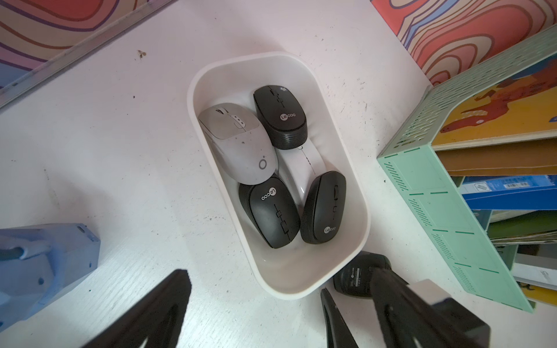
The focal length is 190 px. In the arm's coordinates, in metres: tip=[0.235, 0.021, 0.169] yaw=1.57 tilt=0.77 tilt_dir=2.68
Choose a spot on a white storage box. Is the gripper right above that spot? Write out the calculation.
White storage box: pixel (304, 264)
Spot straight below the gripper: (229, 241)
Offset right in the picture: about 0.094 m
Offset up in the picture: about -0.029 m
Picture right, in the arm's axes = (cos(yaw), sin(yaw)) = (cos(1.57), sin(1.57)) = (0.001, 1.000)
Picture up, in the arm's axes = (-sin(yaw), cos(yaw)) = (-1.000, 0.001)
Move = offset right * picture right + offset up * picture up = 0.094 * (0.001, 1.000) + (-0.029) * (-1.000, 0.001) = (0.029, 0.094) m
New position = tip + move = (0.235, 0.021) + (0.029, 0.094) = (0.264, 0.115) m
Distance to move = sqrt(0.029^2 + 0.094^2) = 0.098 m
Lined up (within 0.02 m)? 0.098 >= 0.02, so no
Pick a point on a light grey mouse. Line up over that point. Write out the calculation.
Light grey mouse: pixel (235, 132)
Spot straight below the gripper: (229, 241)
Offset right in the picture: about -0.007 m (as if seen from straight overhead; perspective puts the point's pixel right of the landing spot)
Offset up in the picture: about 0.114 m
Picture right, in the arm's axes = (cos(yaw), sin(yaw)) = (cos(1.57), sin(1.57)) = (0.001, 1.000)
Picture up, in the arm's axes = (-sin(yaw), cos(yaw)) = (-1.000, 0.001)
Move = offset right * picture right + offset up * picture up = -0.007 * (0.001, 1.000) + 0.114 * (-1.000, 0.001) = (-0.114, -0.007) m
New position = tip + move = (0.235, 0.021) + (-0.114, -0.007) = (0.121, 0.014) m
Distance to move = sqrt((-0.114)^2 + (-0.007)^2) = 0.114 m
Lined up before moving (within 0.02 m)? 0.114 >= 0.02, so no
